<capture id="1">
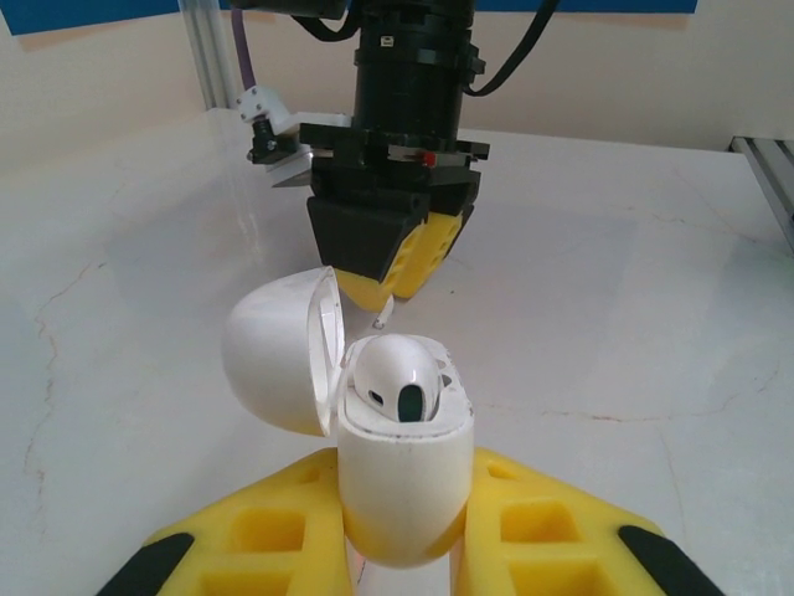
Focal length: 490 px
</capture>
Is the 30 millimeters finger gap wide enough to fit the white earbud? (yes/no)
Yes.
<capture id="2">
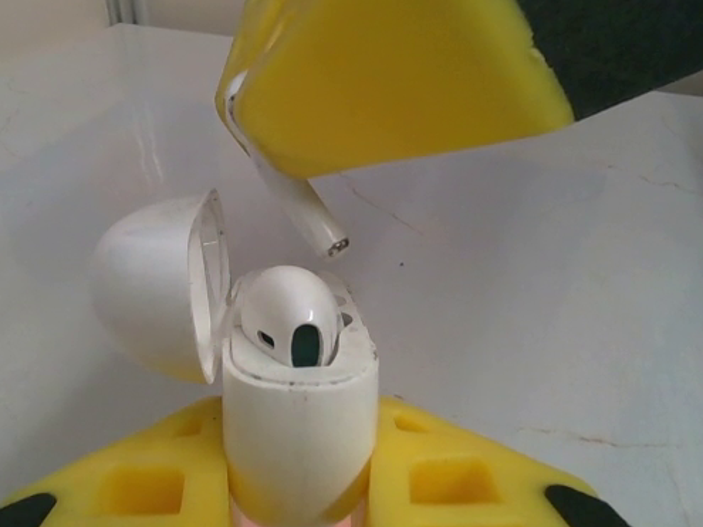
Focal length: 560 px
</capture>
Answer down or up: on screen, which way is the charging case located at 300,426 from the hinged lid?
down
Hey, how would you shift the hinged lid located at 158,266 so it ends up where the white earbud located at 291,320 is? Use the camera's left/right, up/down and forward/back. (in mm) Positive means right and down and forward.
[15, 7, 4]
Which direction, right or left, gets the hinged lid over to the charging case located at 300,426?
right
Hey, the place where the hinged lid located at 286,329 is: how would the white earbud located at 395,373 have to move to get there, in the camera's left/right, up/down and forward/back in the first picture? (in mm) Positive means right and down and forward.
[-15, -6, -4]
